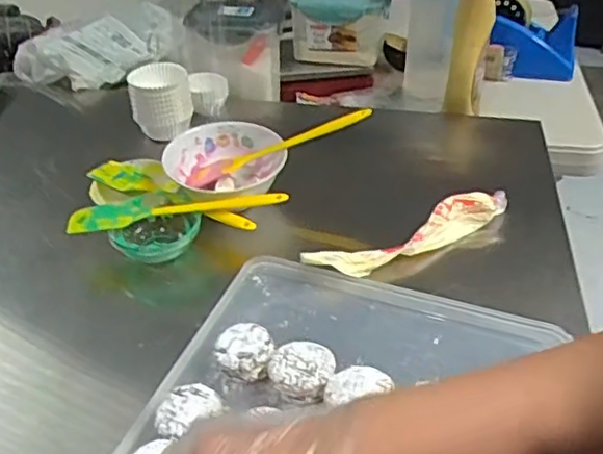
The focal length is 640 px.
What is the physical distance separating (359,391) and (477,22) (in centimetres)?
53.9

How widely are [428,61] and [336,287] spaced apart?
544 mm

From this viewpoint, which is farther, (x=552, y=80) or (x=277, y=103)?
(x=552, y=80)

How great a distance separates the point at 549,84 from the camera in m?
1.007

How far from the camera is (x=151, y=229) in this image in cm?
66.1

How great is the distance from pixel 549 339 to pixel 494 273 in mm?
102

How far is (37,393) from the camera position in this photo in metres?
0.511

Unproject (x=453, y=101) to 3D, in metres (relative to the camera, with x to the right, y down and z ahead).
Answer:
(0.203, -0.167, 0.859)

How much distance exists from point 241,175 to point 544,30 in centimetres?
58.8

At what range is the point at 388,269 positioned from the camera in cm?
63.1

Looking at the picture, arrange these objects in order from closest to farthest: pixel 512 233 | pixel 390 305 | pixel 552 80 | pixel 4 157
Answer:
pixel 390 305
pixel 512 233
pixel 4 157
pixel 552 80

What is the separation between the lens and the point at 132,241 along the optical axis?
645mm

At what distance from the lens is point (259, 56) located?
89.6 centimetres

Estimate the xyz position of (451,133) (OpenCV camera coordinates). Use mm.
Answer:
(210, -130, 902)

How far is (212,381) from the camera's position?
1.716 ft

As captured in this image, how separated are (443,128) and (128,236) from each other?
1.542ft

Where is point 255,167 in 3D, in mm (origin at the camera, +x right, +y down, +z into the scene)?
(-53, -68, 737)

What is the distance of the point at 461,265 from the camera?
625 millimetres

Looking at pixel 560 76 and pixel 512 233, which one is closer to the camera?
pixel 512 233

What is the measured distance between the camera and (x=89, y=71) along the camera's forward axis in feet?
3.042

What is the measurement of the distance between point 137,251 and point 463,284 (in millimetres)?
314

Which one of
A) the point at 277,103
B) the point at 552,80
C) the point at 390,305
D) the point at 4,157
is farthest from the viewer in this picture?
the point at 552,80

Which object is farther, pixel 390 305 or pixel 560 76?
pixel 560 76
